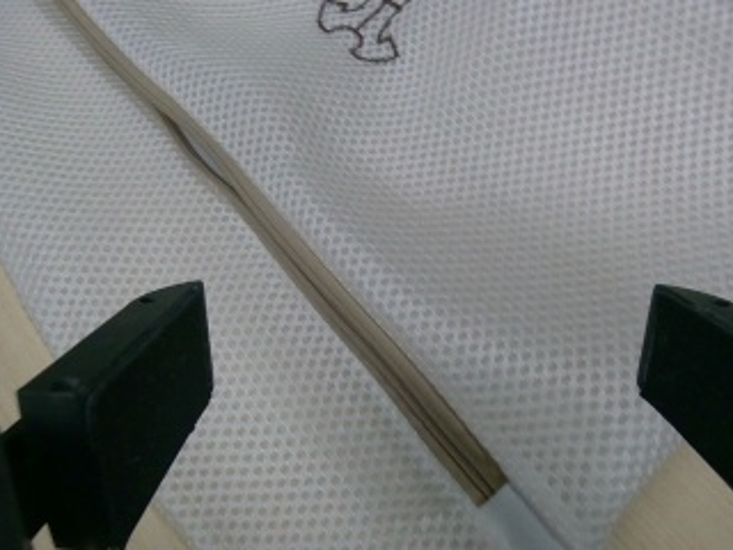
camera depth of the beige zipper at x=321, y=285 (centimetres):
17.5
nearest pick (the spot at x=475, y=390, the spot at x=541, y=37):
spot at x=475, y=390
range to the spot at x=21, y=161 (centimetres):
21.0
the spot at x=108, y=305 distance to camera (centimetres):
18.3
